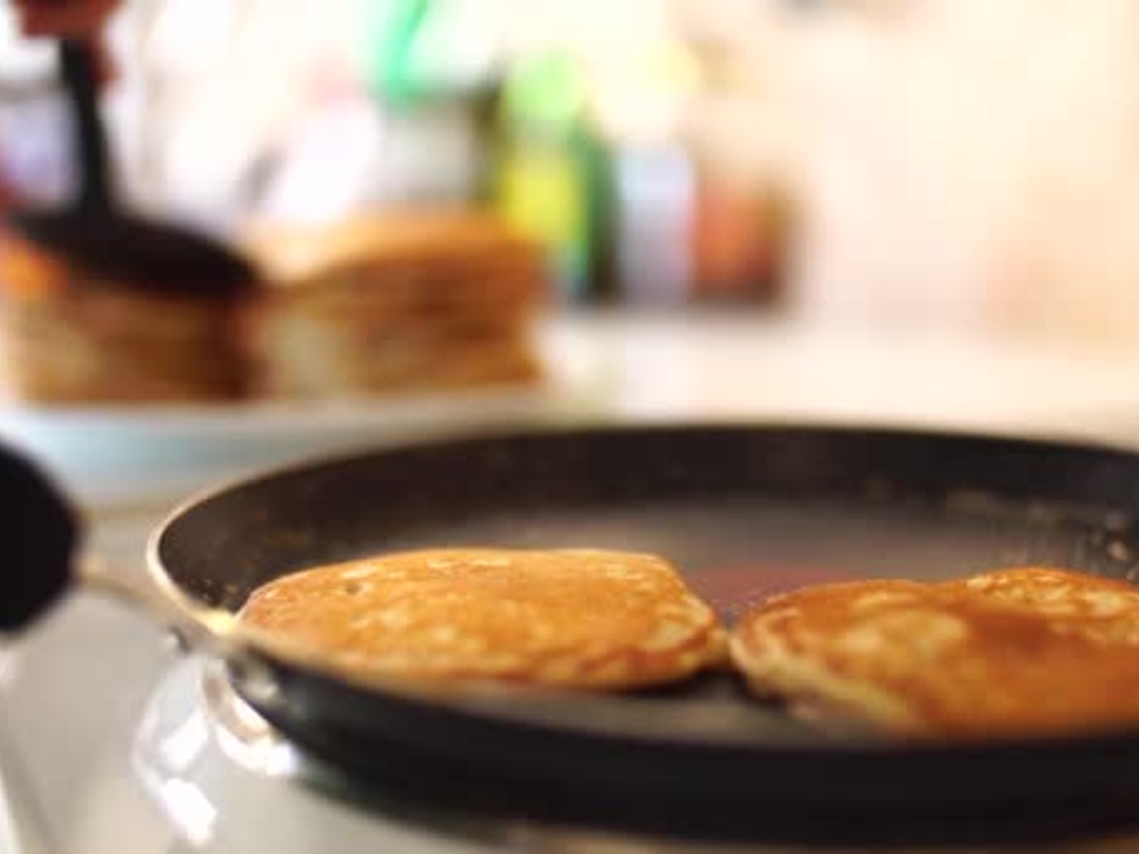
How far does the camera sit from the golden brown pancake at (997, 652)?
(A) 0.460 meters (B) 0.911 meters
(A)

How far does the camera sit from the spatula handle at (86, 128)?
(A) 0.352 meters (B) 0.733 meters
(B)

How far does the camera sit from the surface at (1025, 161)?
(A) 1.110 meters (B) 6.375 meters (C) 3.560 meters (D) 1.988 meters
(A)

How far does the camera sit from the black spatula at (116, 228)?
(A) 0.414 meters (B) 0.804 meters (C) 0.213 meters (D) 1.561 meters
(B)

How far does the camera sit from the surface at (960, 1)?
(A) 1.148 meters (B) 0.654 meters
(A)

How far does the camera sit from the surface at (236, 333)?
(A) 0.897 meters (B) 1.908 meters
(A)

